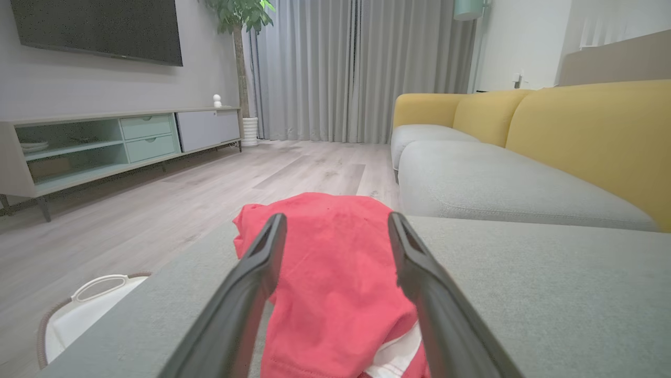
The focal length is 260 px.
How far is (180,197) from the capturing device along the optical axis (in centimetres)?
156.4

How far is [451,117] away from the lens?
2569 millimetres

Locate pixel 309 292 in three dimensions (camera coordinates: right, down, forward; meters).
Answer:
(-0.021, 0.076, 0.212)

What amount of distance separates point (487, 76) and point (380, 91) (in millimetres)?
1283

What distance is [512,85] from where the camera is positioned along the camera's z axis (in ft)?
6.776

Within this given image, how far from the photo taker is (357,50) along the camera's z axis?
3311 mm

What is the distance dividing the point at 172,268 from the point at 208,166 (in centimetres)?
218.2

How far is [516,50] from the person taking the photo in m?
2.008

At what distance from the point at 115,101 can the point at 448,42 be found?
349.4 centimetres

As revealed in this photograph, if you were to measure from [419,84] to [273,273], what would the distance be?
3750mm

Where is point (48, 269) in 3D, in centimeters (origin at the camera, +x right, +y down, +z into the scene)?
(-106.2, 25.2, 89.1)

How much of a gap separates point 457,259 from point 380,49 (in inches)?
141.37

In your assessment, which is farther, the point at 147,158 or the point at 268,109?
the point at 268,109

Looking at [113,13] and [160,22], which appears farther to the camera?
[160,22]

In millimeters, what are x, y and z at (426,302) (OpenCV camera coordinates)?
(25, 28, 71)

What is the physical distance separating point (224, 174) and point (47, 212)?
1.043 meters

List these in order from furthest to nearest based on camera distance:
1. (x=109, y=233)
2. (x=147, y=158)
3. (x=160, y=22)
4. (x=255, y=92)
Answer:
1. (x=255, y=92)
2. (x=160, y=22)
3. (x=147, y=158)
4. (x=109, y=233)

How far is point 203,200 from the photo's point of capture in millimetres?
1536

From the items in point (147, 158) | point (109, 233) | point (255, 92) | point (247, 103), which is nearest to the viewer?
point (109, 233)

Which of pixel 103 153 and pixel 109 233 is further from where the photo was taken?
pixel 103 153

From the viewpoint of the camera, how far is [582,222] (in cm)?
57.5

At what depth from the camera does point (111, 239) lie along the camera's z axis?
1.100m

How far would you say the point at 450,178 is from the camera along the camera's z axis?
779 mm
